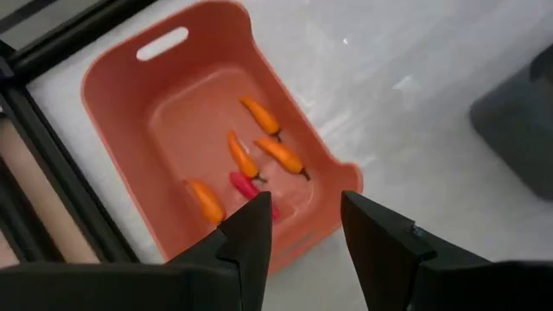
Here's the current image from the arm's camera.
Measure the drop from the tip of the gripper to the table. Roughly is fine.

around 16 centimeters

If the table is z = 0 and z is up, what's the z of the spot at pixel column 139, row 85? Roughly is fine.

around 4 centimeters

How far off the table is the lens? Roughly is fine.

around 27 centimeters

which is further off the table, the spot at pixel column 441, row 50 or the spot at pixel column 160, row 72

the spot at pixel column 160, row 72

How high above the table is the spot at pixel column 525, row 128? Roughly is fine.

around 6 centimeters

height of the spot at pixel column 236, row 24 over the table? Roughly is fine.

around 6 centimeters

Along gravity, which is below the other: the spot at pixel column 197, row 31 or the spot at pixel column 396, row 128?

the spot at pixel column 396, row 128

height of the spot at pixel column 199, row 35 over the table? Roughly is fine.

around 5 centimeters

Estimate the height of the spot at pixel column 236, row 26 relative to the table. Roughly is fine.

around 6 centimeters

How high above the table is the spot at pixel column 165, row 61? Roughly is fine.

around 4 centimeters

